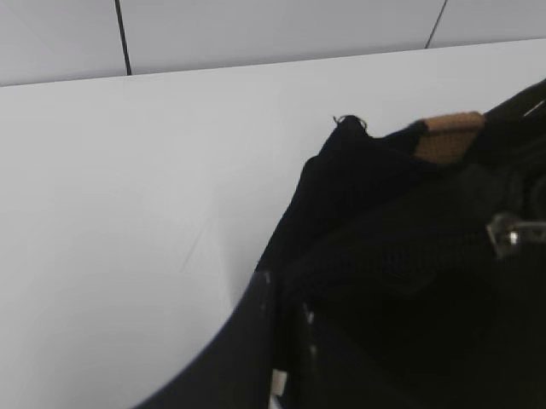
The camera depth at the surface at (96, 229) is 325 mm.
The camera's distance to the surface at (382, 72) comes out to 499 mm.
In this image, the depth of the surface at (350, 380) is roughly 69 mm.
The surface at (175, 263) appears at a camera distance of 313 mm.
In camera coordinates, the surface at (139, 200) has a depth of 348 mm.
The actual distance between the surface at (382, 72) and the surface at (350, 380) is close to 478 mm.
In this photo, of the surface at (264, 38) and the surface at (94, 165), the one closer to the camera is the surface at (94, 165).
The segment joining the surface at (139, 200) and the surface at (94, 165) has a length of 58 mm.
